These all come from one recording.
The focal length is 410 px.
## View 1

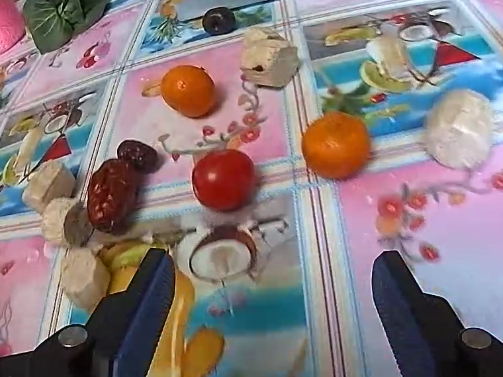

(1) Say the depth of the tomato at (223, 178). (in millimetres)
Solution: 191 mm, roughly.
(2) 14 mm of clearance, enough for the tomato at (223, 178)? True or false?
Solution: False.
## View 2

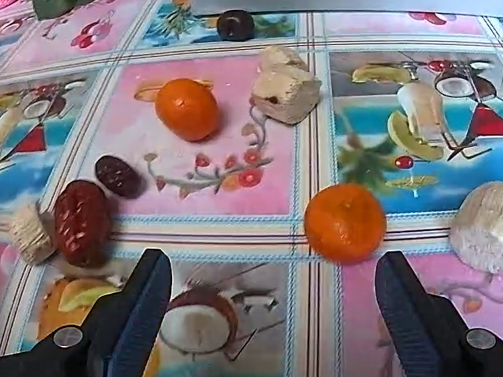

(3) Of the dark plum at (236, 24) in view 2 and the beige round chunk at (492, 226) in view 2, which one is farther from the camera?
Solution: The dark plum is deeper.
